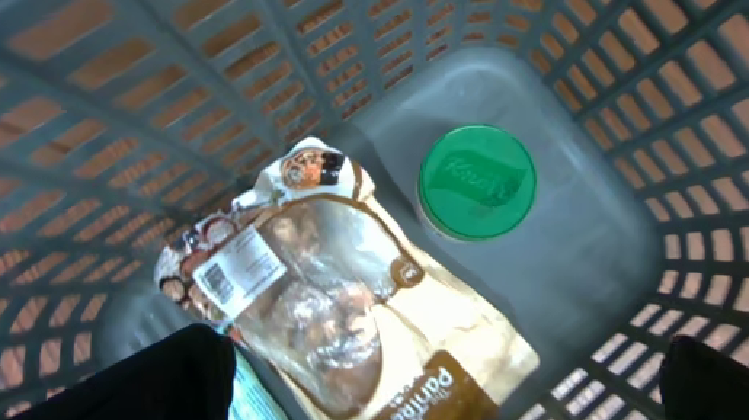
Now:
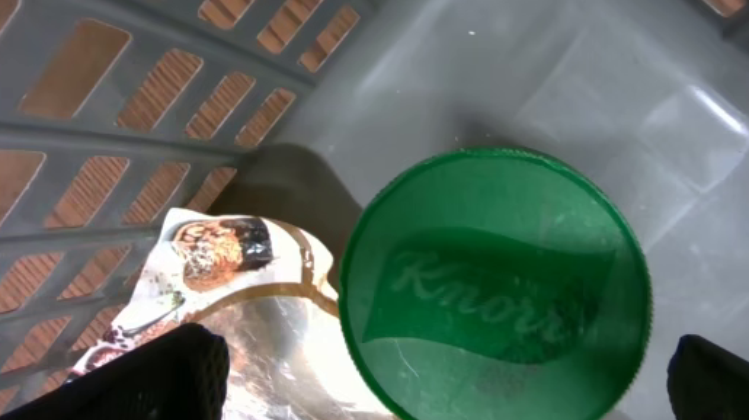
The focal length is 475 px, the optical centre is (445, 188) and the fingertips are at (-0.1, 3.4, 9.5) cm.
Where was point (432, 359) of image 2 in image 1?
[458, 196]
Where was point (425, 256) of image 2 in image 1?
[459, 159]
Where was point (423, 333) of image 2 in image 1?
[453, 189]
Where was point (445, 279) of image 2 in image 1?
[464, 169]
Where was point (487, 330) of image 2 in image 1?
[477, 191]
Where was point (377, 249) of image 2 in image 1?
[445, 152]
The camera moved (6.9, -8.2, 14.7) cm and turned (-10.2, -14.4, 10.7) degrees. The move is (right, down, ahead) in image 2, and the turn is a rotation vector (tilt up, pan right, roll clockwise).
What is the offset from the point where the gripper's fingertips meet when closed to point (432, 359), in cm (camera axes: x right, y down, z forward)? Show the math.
In image 1: (458, 196)
Lens distortion: small
With the camera's turn undone = (458, 196) rotated by (10.2, 14.4, -10.7) degrees = (575, 95)
Shift in y = 95 - 359 = -264 px
Pixels from centre = 95 - 188 = -93 px
Depth = (focal length · move down - pixels from centre · move ahead) / shift = (475 · (-8.2) - (-93) · 14.7) / (-264) = (-3895 - (-1367.1)) / (-264) = -2527.9 / (-264) = 9.6 cm
Right of the camera = (x - centre x) · depth / focal length = (432 - 445) · 9.6 / 475 = -0.3 cm
Down from the camera = (y - centre y) · depth / focal length = (359 - 188) · 9.6 / 475 = 3.5 cm
From the fingertips = (right, down, depth) - fingertips = (-0.3, 3.5, 9.6) - (-0.1, 3.4, 9.5) = (-0.2, 0.1, 0.1) cm
Between the fingers? yes
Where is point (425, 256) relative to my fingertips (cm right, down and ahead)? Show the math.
In image 1: (459, 159)
Lens distortion: small
With the camera's turn undone = (459, 159) rotated by (10.2, 14.4, -10.7) degrees = (569, 55)
Shift in y = 55 - 256 = -201 px
Pixels from centre = 55 - 188 = -133 px
Depth = (focal length · move down - pixels from centre · move ahead) / shift = (475 · (-8.2) - (-133) · 14.7) / (-201) = (-3895 - (-1955.1)) / (-201) = -1939.9 / (-201) = 9.7 cm
Right of the camera = (x - centre x) · depth / focal length = (425 - 445) · 9.7 / 475 = -0.4 cm
Down from the camera = (y - centre y) · depth / focal length = (256 - 188) · 9.7 / 475 = 1.4 cm
From the fingertips = (right, down, depth) - fingertips = (-0.4, 1.4, 9.7) - (-0.1, 3.4, 9.5) = (-0.3, -2.0, 0.2) cm
Between the fingers? maybe
